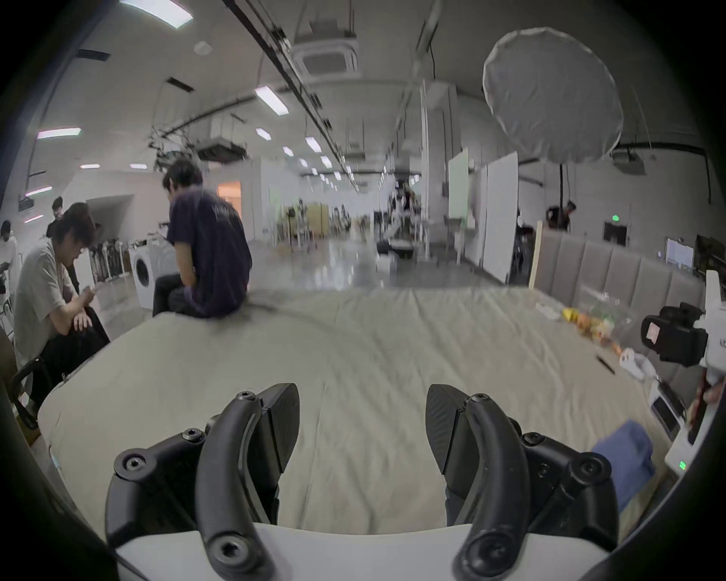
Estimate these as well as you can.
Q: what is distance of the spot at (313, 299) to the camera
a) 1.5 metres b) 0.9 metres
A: b
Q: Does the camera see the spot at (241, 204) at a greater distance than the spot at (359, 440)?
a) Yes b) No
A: a
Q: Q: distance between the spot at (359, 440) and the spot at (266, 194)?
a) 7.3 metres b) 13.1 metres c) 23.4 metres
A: a
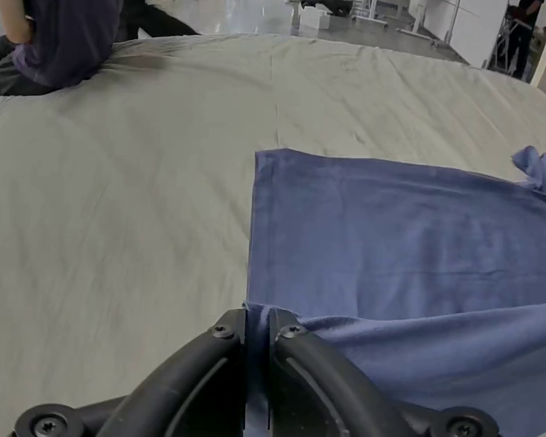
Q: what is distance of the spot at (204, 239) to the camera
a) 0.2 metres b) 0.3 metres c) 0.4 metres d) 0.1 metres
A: b
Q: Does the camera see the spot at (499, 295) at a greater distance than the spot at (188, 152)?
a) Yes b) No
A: b
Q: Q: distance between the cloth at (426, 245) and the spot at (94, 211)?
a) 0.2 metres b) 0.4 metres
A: b
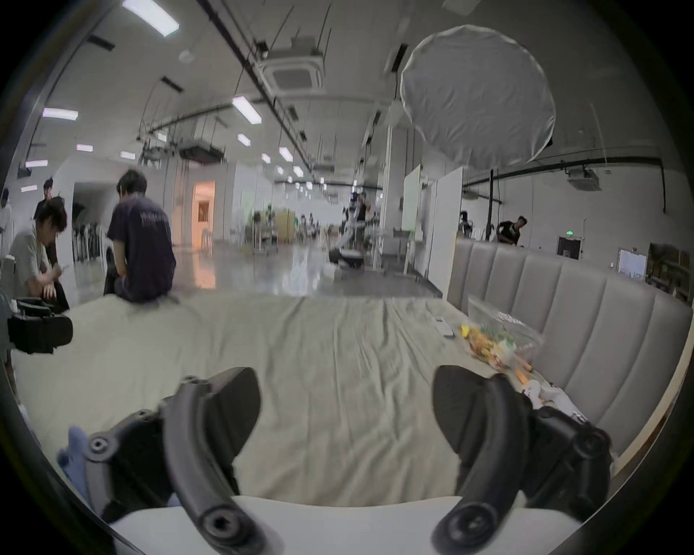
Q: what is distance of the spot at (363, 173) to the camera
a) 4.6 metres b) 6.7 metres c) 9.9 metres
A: b
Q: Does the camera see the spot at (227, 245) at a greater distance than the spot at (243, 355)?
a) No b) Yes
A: b
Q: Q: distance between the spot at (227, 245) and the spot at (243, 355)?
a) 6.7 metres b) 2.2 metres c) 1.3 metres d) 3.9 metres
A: a
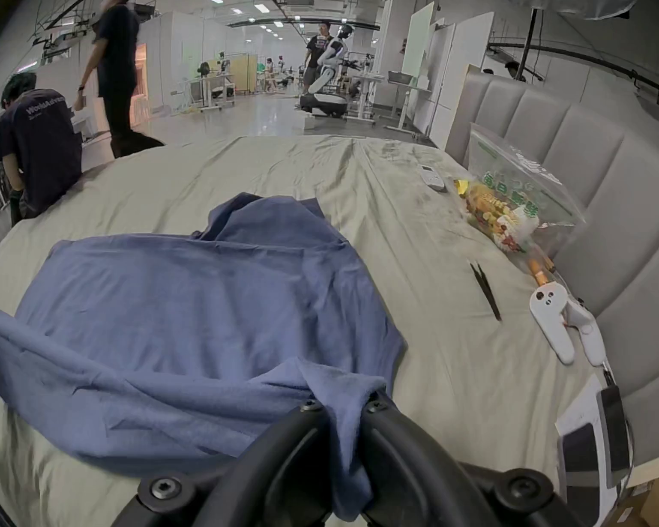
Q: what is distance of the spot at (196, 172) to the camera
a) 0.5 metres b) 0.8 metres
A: a
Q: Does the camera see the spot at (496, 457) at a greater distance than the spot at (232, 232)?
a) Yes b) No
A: b
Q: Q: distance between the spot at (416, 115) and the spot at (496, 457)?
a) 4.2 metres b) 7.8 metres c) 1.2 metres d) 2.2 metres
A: a
